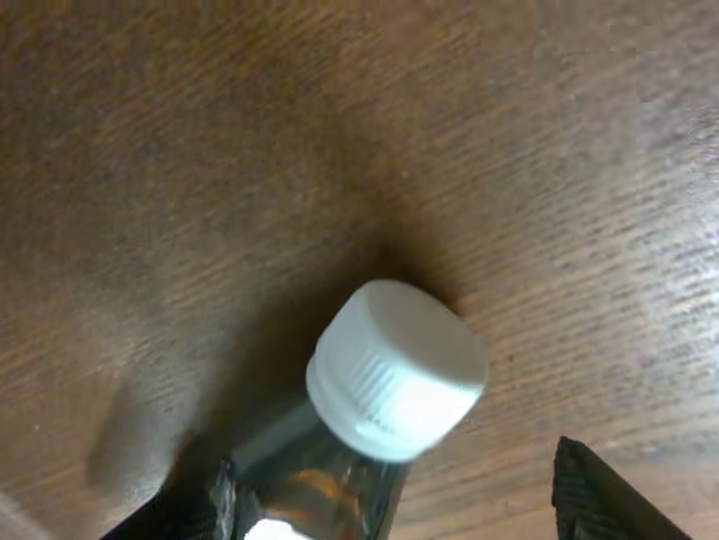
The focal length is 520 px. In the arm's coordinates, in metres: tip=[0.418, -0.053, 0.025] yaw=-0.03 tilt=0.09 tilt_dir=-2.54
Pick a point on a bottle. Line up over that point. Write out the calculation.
Bottle: at (395, 371)
Where the gripper would land: (375, 462)
Gap right in the image ≈ 0.003 m
Gap up in the image ≈ 0.020 m
Image right, in the arm's axes = (cos(yaw), sin(yaw)) = (cos(-0.03), sin(-0.03)) = (1.000, -0.030)
Image up, in the arm's axes = (-sin(yaw), cos(yaw)) = (0.030, 1.000)
Move = gap right · image right + gap up · image up = 0.003 · (1.000, -0.030) + 0.020 · (0.030, 1.000) = (0.004, 0.020) m
New position = tip + move = (0.418, -0.053) + (0.004, 0.020) = (0.422, -0.033) m
Length of the move = √(0.004² + 0.020²) = 0.02040 m
Lined up before moving (within 0.02 m)? 0.02040 ≥ 0.02, so no
